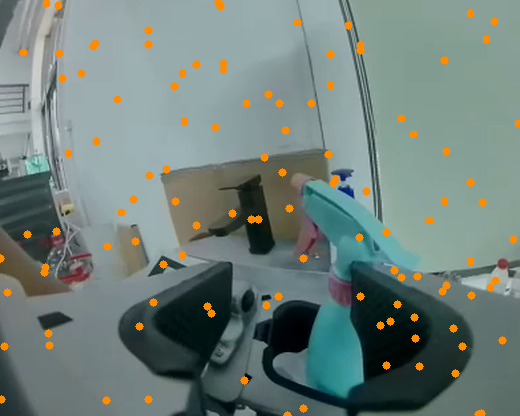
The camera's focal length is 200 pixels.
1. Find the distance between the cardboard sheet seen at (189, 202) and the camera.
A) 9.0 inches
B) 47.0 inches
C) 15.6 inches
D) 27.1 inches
D
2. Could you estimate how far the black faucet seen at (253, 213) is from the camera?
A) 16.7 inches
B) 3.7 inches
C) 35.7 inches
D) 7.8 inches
A
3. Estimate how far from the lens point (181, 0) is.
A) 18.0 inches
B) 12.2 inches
A
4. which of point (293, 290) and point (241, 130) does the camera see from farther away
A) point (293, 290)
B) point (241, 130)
B
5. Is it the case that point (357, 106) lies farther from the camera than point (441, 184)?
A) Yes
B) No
B
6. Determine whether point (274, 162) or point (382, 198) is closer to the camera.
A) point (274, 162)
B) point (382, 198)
A
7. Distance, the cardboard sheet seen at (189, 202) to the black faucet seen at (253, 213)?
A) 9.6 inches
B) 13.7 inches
B
